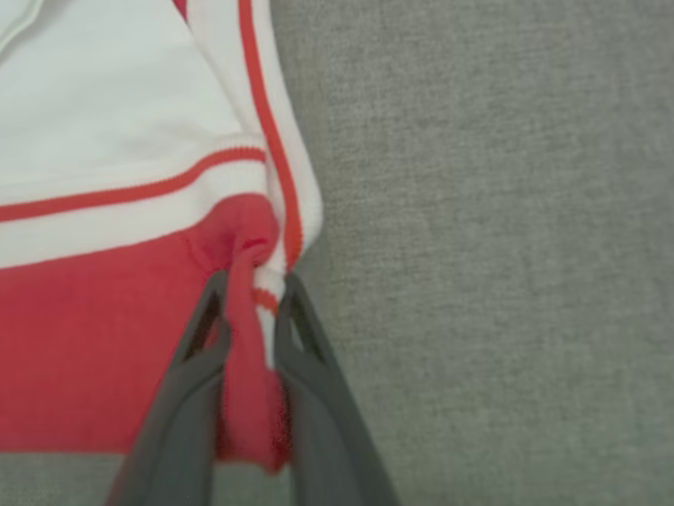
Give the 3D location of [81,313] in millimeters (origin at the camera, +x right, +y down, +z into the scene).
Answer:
(-64, 15, 120)

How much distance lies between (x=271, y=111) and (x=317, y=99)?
0.050 ft

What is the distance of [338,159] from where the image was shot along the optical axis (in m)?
0.132

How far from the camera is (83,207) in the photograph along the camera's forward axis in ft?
0.401

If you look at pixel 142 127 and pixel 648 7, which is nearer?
pixel 142 127

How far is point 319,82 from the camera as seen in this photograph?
0.134 meters

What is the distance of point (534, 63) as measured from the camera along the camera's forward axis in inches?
5.46

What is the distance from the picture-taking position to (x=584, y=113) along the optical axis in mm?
138

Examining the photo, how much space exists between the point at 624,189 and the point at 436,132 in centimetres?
4.8

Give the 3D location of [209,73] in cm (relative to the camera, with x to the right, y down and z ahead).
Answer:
(-3.2, -4.5, 12.3)

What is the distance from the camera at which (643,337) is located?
13.2 centimetres

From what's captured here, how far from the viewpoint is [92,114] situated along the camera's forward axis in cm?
12.3

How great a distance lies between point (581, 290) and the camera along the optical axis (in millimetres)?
132

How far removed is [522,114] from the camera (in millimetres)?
137

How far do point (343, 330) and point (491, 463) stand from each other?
4.7cm

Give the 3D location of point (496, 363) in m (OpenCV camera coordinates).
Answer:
(0.038, 0.027, 0.129)

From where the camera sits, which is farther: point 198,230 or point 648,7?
point 648,7

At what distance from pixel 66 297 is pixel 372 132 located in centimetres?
8.9

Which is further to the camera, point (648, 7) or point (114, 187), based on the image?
point (648, 7)

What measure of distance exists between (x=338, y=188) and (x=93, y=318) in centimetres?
7.0

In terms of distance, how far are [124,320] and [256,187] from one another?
0.047 meters
